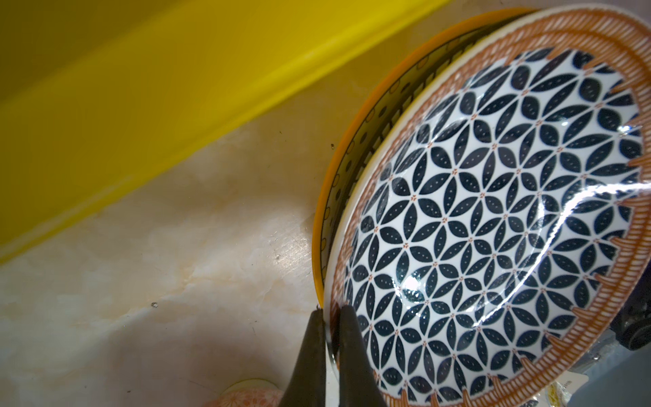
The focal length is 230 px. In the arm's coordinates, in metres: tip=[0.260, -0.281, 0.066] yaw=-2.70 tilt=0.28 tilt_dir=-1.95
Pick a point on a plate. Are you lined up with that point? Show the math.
Plate: at (491, 245)
Where the gripper would land: (308, 252)
Offset right in the picture: about 0.117 m
Offset up in the picture: about 0.004 m
Picture right, in the arm's axes = (cos(yaw), sin(yaw)) = (cos(-2.70), sin(-2.70)) = (-0.904, -0.427)
Picture up, in the arm's axes = (-sin(yaw), cos(yaw)) = (0.427, -0.904)
Move = offset right * picture right + offset up * picture up = 0.117 * (-0.904, -0.427) + 0.004 * (0.427, -0.904) = (-0.104, -0.054) m
New position = tip + move = (0.260, -0.281) + (-0.104, -0.054) = (0.156, -0.335) m
Length of the move = sqrt((-0.104)^2 + (-0.054)^2) = 0.117 m
Lined up (within 0.02 m)? 0.117 >= 0.02, so no
